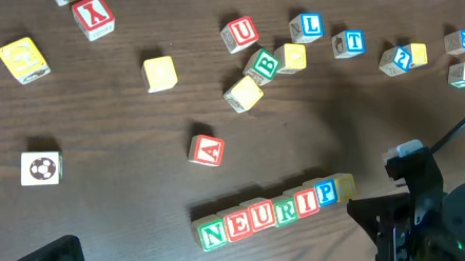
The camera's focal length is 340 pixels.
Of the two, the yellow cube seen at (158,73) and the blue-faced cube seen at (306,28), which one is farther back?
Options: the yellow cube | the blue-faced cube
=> the blue-faced cube
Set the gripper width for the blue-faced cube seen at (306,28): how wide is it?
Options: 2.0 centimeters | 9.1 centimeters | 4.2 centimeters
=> 4.2 centimeters
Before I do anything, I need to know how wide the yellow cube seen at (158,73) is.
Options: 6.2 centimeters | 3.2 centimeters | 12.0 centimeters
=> 3.2 centimeters
